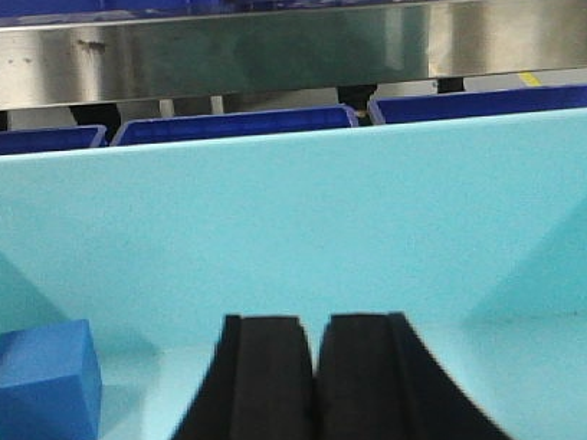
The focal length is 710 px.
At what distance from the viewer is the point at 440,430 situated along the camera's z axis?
0.08 m

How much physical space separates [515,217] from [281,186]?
0.350 ft

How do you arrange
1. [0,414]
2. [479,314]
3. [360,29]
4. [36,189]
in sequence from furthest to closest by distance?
[360,29] > [479,314] > [36,189] > [0,414]

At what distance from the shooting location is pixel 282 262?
0.32 m

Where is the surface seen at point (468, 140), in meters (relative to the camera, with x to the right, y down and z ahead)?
(0.075, -0.034, 0.301)

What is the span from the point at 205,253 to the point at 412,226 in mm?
93

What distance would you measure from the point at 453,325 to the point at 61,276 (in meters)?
0.18

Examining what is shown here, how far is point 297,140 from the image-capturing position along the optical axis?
298 millimetres

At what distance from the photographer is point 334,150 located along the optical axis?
0.30m

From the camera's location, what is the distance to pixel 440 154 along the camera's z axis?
30.3cm

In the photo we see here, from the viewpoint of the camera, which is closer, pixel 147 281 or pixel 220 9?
pixel 147 281

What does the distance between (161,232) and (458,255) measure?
0.13 meters

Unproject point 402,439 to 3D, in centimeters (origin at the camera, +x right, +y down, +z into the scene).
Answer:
(1.2, 2.5, 8.2)

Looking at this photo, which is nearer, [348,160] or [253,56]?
[348,160]

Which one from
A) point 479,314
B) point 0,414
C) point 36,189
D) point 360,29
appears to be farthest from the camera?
point 360,29

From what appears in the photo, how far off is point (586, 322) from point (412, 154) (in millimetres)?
119

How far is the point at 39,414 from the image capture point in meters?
0.28

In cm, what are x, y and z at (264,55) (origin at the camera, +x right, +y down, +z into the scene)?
(-2.2, -12.1, 51.3)

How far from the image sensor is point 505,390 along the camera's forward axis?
0.30 m

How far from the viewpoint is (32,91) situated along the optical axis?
0.52 meters

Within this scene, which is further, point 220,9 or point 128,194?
point 220,9

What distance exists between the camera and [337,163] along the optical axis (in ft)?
0.99
